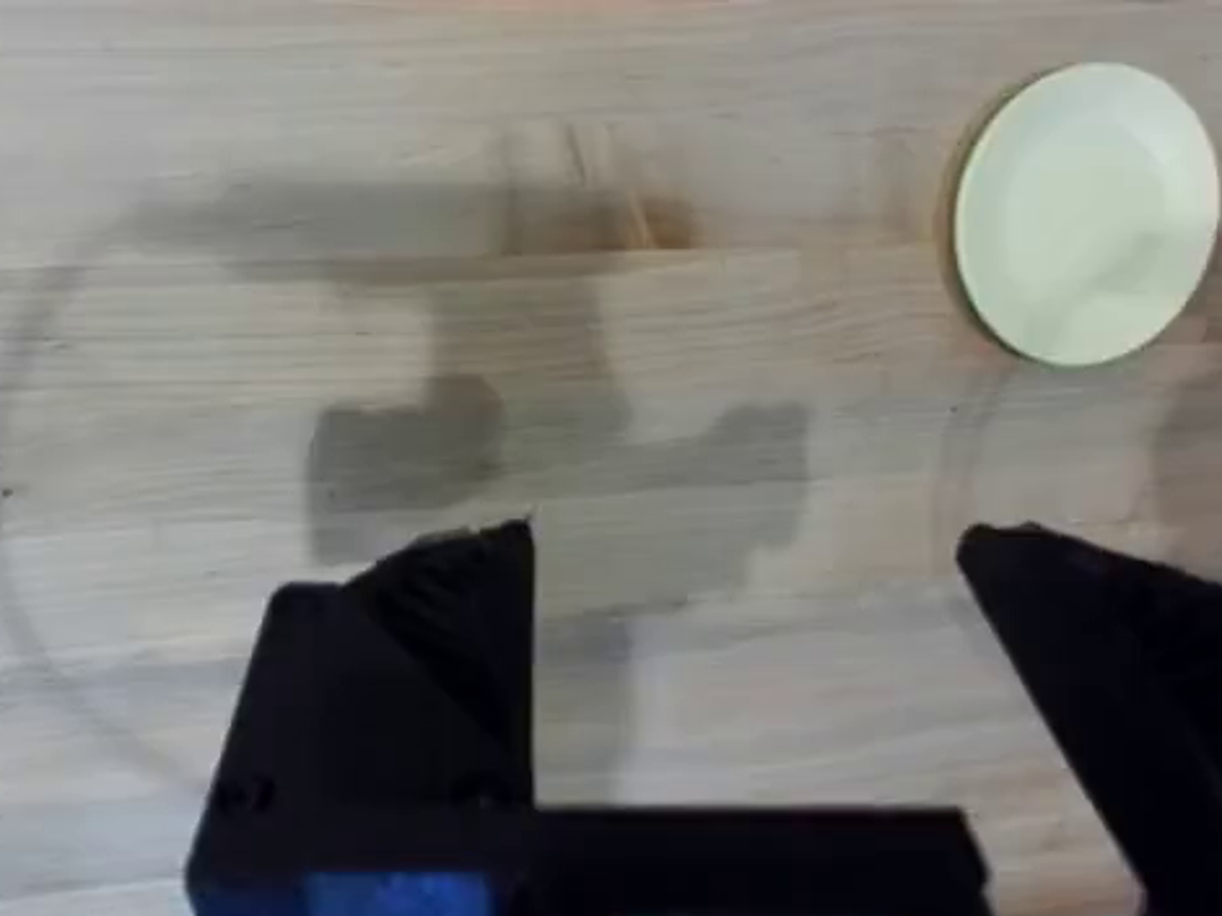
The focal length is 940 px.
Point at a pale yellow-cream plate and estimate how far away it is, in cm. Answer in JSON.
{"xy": [1088, 206], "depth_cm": 37.5}
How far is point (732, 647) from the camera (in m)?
0.387
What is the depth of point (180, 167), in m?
0.320
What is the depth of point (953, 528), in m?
0.395
